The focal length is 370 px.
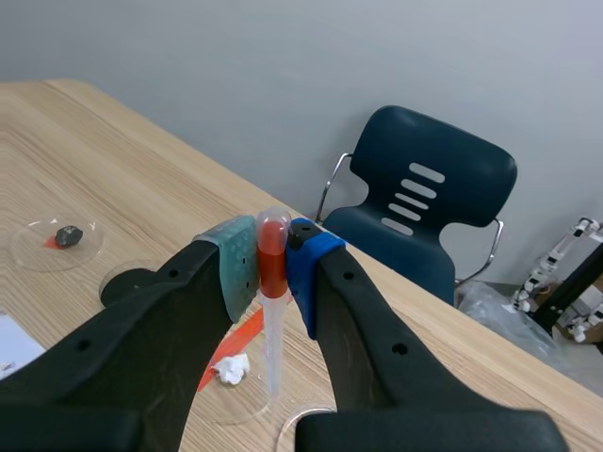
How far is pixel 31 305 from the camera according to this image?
356mm

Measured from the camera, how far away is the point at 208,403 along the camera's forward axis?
1.089ft

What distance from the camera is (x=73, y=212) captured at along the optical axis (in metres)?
0.469

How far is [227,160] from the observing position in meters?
1.213

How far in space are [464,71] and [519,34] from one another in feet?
0.524

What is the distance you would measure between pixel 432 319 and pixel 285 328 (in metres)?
0.213

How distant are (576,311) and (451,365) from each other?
1568 mm

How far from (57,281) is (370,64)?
929mm

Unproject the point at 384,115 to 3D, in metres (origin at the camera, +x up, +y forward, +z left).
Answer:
(0.308, 1.042, -0.220)

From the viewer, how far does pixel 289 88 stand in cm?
106.5

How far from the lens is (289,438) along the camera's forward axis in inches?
12.92

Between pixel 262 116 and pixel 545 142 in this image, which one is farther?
pixel 545 142

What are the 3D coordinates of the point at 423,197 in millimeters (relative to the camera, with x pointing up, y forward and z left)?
(81, 1103, -348)

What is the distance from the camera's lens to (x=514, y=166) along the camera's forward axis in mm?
961

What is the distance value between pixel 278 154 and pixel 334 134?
0.629ft

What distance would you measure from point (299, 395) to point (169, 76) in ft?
3.157

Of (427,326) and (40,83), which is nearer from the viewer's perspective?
(427,326)

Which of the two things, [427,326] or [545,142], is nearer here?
[427,326]

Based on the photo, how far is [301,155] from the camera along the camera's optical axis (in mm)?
1207

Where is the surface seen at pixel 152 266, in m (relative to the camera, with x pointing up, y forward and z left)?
(-0.051, 0.437, 0.184)

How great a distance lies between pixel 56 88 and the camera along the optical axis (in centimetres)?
70.9

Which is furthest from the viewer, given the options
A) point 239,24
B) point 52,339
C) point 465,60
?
point 465,60

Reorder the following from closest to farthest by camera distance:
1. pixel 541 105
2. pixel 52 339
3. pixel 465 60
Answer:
pixel 52 339
pixel 465 60
pixel 541 105
